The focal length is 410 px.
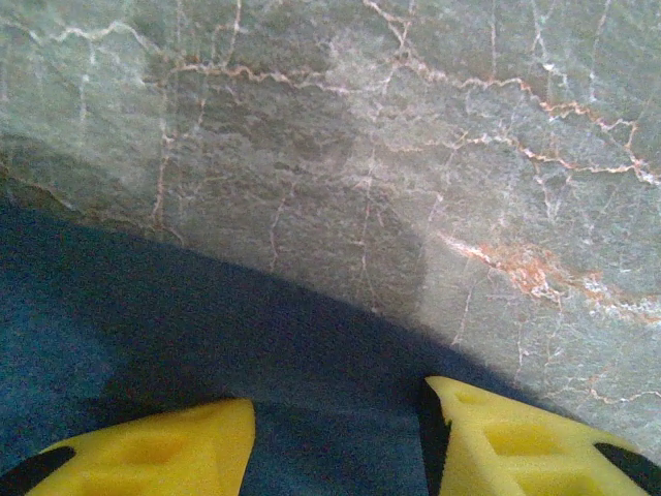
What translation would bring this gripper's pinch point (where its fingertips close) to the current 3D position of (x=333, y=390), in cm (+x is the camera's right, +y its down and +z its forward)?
(0.1, -0.1, 0.3)

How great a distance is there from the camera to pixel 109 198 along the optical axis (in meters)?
0.070

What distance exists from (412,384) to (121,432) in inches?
2.56

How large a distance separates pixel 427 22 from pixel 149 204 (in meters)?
0.058

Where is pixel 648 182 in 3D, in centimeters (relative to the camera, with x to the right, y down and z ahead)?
(7.3, -1.5, 9.1)

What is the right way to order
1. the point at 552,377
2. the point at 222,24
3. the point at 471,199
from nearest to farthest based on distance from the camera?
the point at 222,24, the point at 471,199, the point at 552,377

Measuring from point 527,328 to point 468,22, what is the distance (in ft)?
0.234

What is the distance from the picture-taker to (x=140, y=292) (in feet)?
0.256

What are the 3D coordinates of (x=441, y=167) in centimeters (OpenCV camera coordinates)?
(2.3, -1.6, 8.0)

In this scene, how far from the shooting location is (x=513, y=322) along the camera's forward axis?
0.099 meters

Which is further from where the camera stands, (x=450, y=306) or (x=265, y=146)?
(x=450, y=306)

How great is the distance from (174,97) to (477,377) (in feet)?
0.309

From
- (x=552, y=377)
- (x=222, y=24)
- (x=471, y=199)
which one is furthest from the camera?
(x=552, y=377)

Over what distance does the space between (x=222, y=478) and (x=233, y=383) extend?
0.020 metres

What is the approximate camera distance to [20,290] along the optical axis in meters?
0.073

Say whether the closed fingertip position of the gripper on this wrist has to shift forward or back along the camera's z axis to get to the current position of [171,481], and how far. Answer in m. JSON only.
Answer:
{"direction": "back", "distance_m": 0.037}

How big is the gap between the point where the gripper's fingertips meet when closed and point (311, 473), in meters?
0.028

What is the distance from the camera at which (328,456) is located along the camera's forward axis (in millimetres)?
105

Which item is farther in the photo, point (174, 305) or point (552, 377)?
point (552, 377)

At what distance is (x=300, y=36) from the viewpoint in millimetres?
66

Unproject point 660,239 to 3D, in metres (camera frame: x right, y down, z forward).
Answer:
(0.082, -0.002, 0.098)

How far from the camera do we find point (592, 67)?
0.078 m

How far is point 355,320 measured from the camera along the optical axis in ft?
0.295

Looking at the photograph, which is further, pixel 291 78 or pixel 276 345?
pixel 276 345

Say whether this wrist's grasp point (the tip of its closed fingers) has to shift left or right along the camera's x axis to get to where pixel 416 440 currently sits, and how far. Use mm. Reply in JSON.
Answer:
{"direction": "right", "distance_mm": 23}

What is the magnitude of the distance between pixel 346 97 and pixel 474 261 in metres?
0.046

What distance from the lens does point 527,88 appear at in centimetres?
7.7
